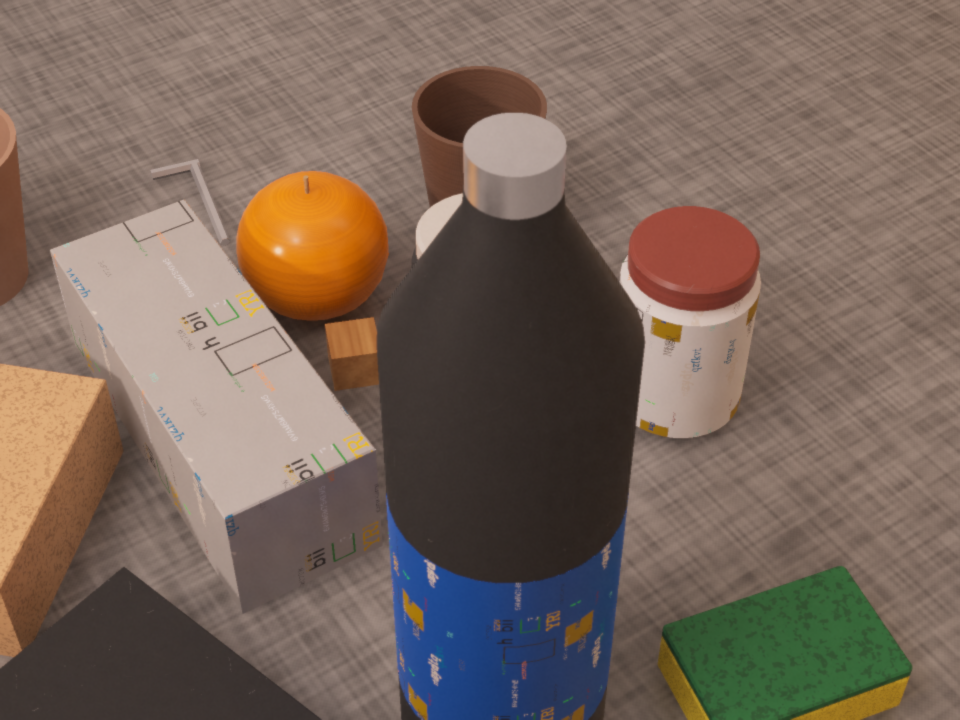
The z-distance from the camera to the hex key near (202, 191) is 35.9in.
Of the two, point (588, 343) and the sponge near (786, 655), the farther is the sponge near (786, 655).
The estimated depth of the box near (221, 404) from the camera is 27.8in.
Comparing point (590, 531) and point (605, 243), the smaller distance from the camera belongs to point (590, 531).
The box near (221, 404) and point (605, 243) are 10.9in apart.
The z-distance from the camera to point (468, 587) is 21.3in.
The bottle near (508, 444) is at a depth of 19.0in.
